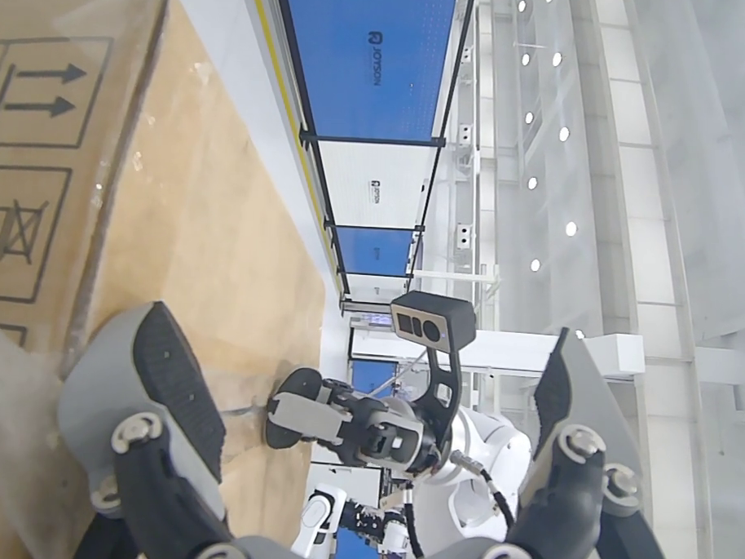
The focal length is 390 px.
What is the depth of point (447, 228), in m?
6.356
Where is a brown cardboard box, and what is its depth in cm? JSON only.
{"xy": [186, 229], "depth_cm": 12.5}
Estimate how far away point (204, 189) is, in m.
0.133
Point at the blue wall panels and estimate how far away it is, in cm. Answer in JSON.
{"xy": [375, 49], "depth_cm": 231.0}
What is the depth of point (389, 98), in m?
2.641
